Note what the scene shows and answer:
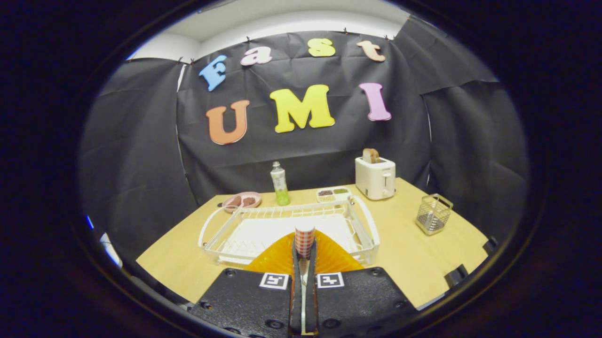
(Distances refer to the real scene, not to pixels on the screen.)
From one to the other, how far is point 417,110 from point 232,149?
49.79 inches

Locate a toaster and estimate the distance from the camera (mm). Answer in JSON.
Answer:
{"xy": [375, 177], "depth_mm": 565}

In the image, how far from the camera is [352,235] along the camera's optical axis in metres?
0.38

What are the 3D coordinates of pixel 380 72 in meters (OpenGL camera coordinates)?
(0.498, 0.767, -0.686)

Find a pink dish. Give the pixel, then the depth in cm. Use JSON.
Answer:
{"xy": [241, 201], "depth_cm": 70.5}

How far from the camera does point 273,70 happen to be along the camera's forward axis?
703mm

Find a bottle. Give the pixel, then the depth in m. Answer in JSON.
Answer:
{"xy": [280, 184], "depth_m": 0.639}

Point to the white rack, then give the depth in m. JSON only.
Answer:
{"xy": [371, 230], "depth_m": 0.267}

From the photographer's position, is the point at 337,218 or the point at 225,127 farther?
the point at 225,127

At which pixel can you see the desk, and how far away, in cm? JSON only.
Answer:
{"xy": [414, 253], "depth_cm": 23.7}

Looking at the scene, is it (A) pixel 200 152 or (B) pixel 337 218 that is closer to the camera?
(B) pixel 337 218

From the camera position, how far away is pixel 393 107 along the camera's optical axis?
765 mm

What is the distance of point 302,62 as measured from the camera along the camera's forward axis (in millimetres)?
687

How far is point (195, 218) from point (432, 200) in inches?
36.48

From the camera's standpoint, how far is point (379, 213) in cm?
47.3

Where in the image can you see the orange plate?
[329, 258]

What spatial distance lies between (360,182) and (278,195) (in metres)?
0.39

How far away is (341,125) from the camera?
0.81 meters

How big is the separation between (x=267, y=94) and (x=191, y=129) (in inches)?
22.99

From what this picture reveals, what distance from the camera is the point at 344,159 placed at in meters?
0.86

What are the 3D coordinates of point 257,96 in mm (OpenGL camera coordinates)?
(-285, 520, -751)

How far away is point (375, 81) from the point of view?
717 millimetres

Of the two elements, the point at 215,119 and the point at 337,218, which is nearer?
the point at 337,218
